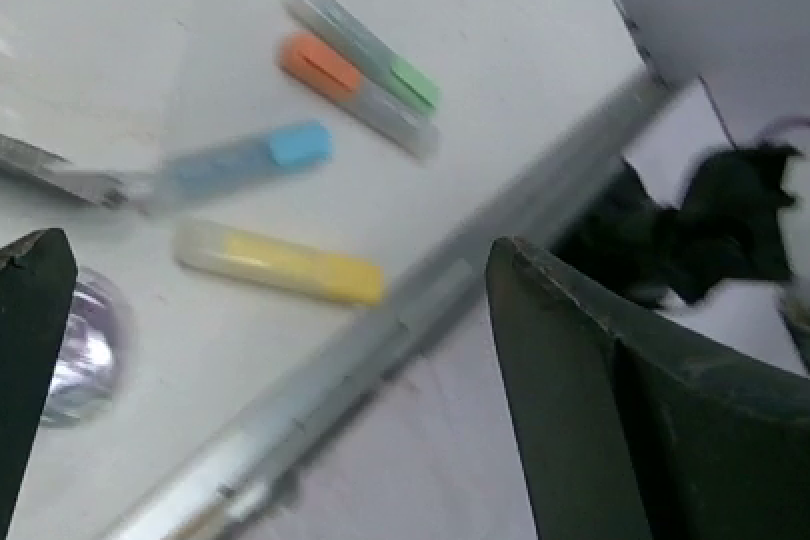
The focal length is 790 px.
Query: Can you tell how far the yellow highlighter is from the camera?
Result: 38.7 cm.
Query: Relative to my fingertips, how far to the side is the yellow highlighter?
Result: Left 3.3 cm.
